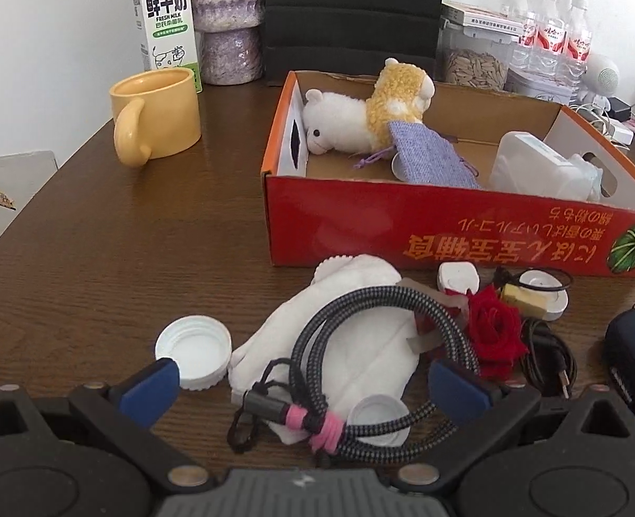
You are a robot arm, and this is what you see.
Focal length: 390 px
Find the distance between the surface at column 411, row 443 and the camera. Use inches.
6.9 inches
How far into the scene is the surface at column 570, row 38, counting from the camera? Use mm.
509 millimeters
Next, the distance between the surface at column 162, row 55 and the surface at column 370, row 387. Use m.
0.518 meters
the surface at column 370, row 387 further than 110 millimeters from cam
Yes
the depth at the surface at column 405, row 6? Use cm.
47.0 centimeters
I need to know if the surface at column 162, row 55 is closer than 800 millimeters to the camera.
Yes
